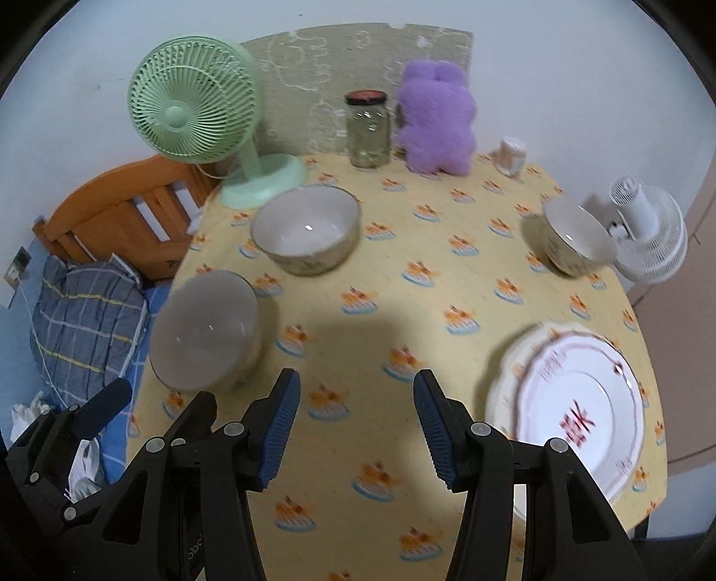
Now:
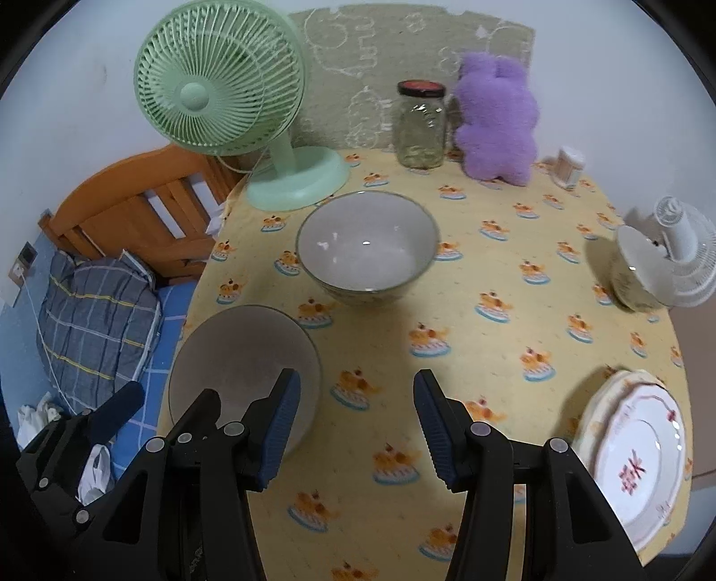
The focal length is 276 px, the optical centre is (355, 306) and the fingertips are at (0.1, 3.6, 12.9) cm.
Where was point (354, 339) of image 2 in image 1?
[298, 303]
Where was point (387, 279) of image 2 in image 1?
[326, 254]
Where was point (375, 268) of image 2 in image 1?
[317, 247]
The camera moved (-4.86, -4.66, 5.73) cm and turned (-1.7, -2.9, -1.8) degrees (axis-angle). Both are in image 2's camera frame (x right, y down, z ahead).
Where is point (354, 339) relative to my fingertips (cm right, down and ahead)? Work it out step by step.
Match in image 1: (298, 303)
Lens distortion: small
Corrected for the turn = (298, 303) rotated by (1.7, 2.9, 1.8) degrees = (313, 293)
Parallax in y = 293 − 339 = -46 px
Pixels from centre = 293 − 306 = -13 px
Depth = (focal length × move down − pixels from centre × move ahead) / parallax = (276 × (-4.66) − (-13) × 5.73) / (-46) = (-1286.16 − (-74.49)) / (-46) = -1211.67 / (-46) = 26.3 cm
Right of the camera = (x − centre x) × depth / focal length = (354 − 355) × 26.3 / 276 = -0.1 cm
Down from the camera = (y − centre y) × depth / focal length = (339 − 306) × 26.3 / 276 = 3.1 cm
Offset = (right, down, depth) − fingertips = (-0.1, 3.1, 26.3) − (0.1, 3.6, 12.9) = (-0.2, -0.5, 13.4) cm
Between the fingers? no
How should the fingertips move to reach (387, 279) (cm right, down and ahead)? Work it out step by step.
Match in image 1: (326, 254)
Lens distortion: small
Corrected for the turn = (326, 254) rotated by (1.7, 2.9, 1.8) degrees = (342, 245)
Parallax in x = 342 − 387 = -45 px
Pixels from centre = 342 − 355 = -13 px
Depth = (focal length × move right − pixels from centre × move ahead) / parallax = (276 × (-4.86) − (-13) × 5.73) / (-45) = (-1341.36 − (-74.49)) / (-45) = -1266.87 / (-45) = 28.2 cm
Right of the camera = (x − centre x) × depth / focal length = (387 − 355) × 28.2 / 276 = 3.3 cm
Down from the camera = (y − centre y) × depth / focal length = (279 − 306) × 28.2 / 276 = -2.8 cm
Offset = (right, down, depth) − fingertips = (3.3, -2.8, 28.2) − (0.1, 3.6, 12.9) = (3.2, -6.4, 15.3) cm
Between the fingers? no
